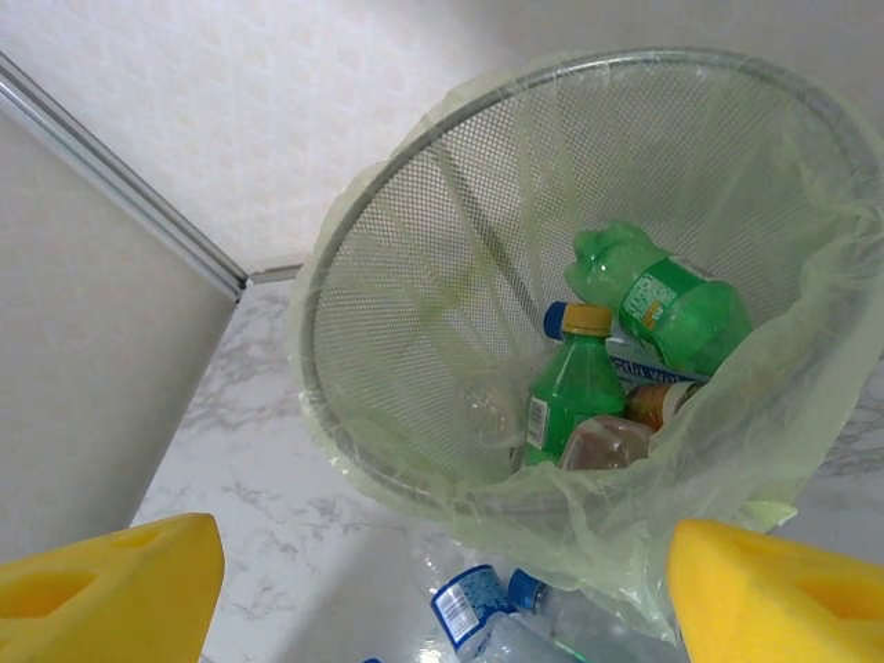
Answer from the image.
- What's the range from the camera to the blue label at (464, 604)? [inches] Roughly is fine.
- It's about 16 inches away.
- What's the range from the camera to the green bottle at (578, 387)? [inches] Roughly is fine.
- It's about 13 inches away.
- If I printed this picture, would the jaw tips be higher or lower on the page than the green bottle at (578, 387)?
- In the picture, the jaw tips appear lower than the green bottle at (578, 387).
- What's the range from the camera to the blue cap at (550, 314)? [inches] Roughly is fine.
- It's about 18 inches away.
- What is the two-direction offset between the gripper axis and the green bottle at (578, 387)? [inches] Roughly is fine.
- It's 3 inches to the right and 4 inches down in the gripper's frame.
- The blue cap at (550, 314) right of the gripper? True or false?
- true
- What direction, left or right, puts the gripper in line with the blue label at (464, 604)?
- I'd say right.
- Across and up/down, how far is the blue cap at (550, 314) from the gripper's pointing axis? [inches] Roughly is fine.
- The in-plane displacement from the gripper axis to the blue cap at (550, 314) amounts to 3 inches to the right and 4 inches down.
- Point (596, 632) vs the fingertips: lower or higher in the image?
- In the image, point (596, 632) appears lower than the fingertips.
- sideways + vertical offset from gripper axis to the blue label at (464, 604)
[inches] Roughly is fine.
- In the gripper's frame, pointing the fingers straight at the blue label at (464, 604) calls for a shift of 1 inch to the right and 11 inches down.
